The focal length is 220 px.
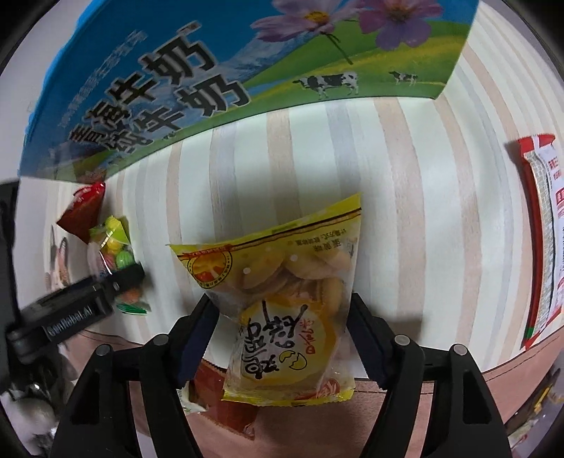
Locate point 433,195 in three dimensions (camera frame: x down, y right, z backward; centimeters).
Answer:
(-2.2, 8.2, -9.4)

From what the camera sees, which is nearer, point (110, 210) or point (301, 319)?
point (301, 319)

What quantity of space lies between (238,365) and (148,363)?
0.172 feet

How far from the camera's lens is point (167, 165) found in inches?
5.43

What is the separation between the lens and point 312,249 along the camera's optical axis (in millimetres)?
92

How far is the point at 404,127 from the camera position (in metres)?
0.094

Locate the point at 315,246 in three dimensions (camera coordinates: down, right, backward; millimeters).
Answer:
(4, 15, -92)

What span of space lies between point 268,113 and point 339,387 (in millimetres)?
161

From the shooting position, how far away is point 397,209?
0.327 ft

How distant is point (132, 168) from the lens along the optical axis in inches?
5.93

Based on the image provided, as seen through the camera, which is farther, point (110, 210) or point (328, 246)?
point (110, 210)

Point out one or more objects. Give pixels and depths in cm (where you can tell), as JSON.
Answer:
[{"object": "blue-and-green milk carton box", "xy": [159, 77]}, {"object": "striped worktop", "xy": [405, 197], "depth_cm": 9.8}]

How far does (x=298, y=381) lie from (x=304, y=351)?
0.018 meters

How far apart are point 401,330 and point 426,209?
0.069m

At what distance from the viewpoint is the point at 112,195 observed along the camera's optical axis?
0.528 feet

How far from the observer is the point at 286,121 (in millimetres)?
112

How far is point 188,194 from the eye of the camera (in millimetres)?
134

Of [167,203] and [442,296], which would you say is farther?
[167,203]
